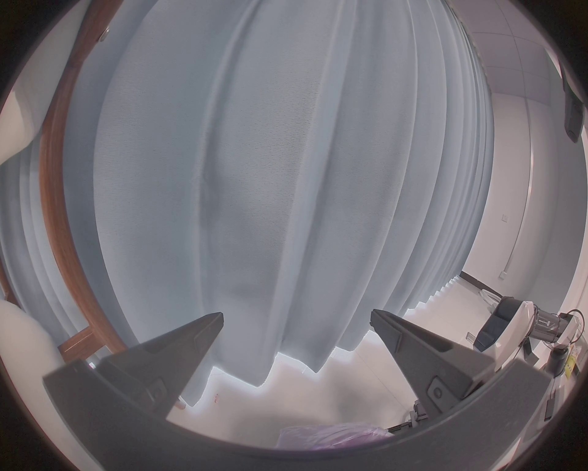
How far is it from the spot at (220, 204) over to the spot at (154, 228)? [centimetres] -> approx. 9.8 cm
How far from the camera would you say the spot at (220, 204) is? [centimetres] -> approx. 22.0 cm
Tell me if the spot at (363, 342) is farther away than the spot at (153, 273). -> yes
The spot at (190, 133): less than 6 cm from camera? -> no
camera to the spot at (290, 262) distance pls
[centimetres] -> approx. 22.7 cm
